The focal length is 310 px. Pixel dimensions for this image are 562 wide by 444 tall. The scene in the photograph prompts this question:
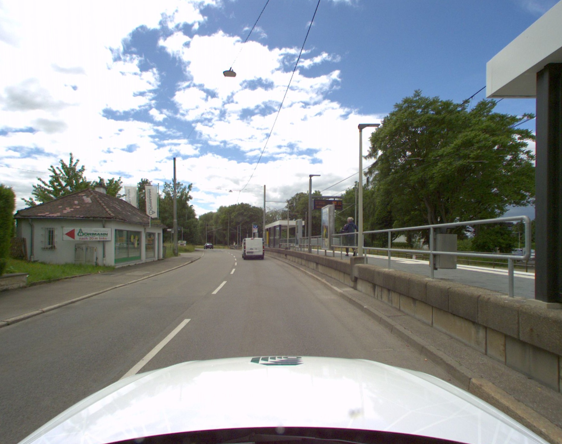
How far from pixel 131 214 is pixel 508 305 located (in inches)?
837

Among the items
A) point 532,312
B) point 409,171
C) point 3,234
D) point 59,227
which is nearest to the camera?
point 532,312

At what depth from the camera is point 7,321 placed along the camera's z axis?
5.96 metres

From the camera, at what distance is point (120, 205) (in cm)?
2067

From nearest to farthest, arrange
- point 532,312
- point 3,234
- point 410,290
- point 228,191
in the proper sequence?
1. point 532,312
2. point 410,290
3. point 3,234
4. point 228,191

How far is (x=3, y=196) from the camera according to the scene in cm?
835

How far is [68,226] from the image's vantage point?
15624 mm

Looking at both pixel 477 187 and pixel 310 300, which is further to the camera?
pixel 477 187

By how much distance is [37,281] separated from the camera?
10.1m

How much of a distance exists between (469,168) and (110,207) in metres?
26.1

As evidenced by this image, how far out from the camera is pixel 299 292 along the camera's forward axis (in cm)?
932

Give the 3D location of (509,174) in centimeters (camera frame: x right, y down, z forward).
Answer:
(2071, -420, 2906)

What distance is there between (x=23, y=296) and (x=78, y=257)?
24.7 ft

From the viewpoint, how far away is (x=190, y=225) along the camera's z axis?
54677 mm

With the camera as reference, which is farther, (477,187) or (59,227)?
(477,187)

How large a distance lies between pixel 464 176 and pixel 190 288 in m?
27.8

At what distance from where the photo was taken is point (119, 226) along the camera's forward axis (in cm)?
1681

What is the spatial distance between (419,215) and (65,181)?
36639 millimetres

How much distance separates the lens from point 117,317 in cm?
641

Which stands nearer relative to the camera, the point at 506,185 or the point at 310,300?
the point at 310,300

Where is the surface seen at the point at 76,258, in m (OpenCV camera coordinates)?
(-10.29, 1.83, 15.17)

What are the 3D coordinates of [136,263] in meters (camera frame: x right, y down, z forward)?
(-9.14, 2.61, 19.24)

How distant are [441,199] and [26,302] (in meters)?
32.7
